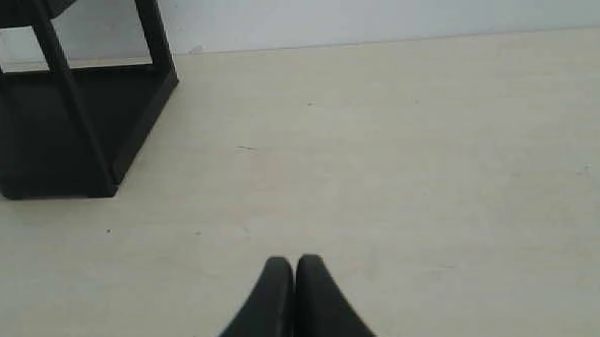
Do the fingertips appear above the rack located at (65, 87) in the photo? no
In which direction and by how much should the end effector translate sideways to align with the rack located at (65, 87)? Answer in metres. 0.178 left
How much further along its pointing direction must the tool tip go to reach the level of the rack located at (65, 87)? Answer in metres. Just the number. 0.291
